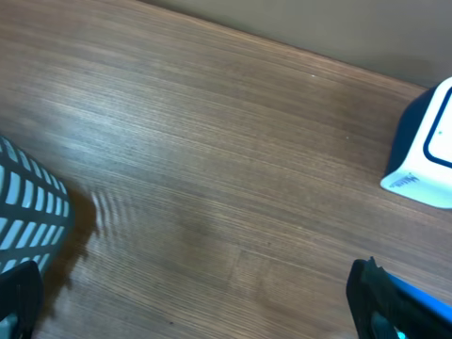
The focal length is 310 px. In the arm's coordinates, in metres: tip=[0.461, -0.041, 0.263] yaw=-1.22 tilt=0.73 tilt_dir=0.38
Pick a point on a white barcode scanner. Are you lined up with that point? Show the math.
White barcode scanner: at (442, 168)
Going straight down, the gripper lands at: (200, 262)
Gap right in the image ≈ 0.249 m
Gap up in the image ≈ 0.096 m
Image right, in the arm's axes = (cos(yaw), sin(yaw)) = (cos(-1.22), sin(-1.22)) = (0.344, -0.939)
Image up, in the arm's axes = (-sin(yaw), cos(yaw)) = (0.939, 0.344)
Move = gap right × image right + gap up × image up = 0.249 × (0.344, -0.939) + 0.096 × (0.939, 0.344) = (0.176, -0.201) m
Goal = tip + move = (0.461, -0.041) + (0.176, -0.201) = (0.637, -0.242) m
Length of the move = √(0.176² + (-0.201)²) = 0.267 m
Lined up (within 0.02 m)? 0.267 ≥ 0.02, so no
